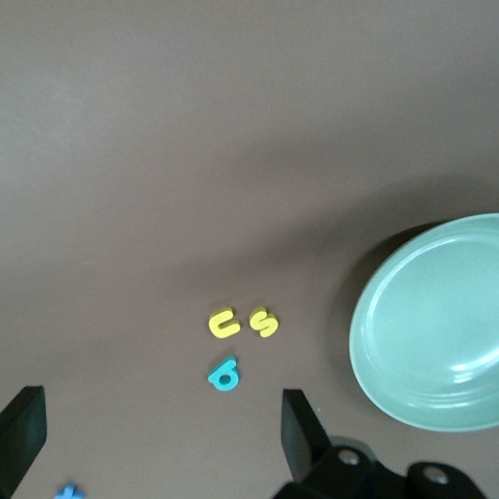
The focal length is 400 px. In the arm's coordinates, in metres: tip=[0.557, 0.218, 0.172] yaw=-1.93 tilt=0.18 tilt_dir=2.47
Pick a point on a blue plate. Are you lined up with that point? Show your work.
Blue plate: at (437, 326)
Spot straight below the gripper: (190, 260)
Error right in the picture ≈ 0.214 m
Error up in the picture ≈ -0.061 m
Picture right, in the arm's axes = (cos(yaw), sin(yaw)) = (cos(-1.93), sin(-1.93)) = (-0.352, -0.936)
Picture up, in the arm's axes = (-sin(yaw), cos(yaw)) = (0.936, -0.352)
Move = error right × picture right + error up × picture up = 0.214 × (-0.352, -0.936) + (-0.061) × (0.936, -0.352) = (-0.132, -0.179) m
New position = tip + move = (0.557, 0.218) + (-0.132, -0.179) = (0.425, 0.039) m
Length of the move = √((-0.132)² + (-0.179)²) = 0.222 m
Lined up (within 0.02 m)? 0.222 ≥ 0.02, so no
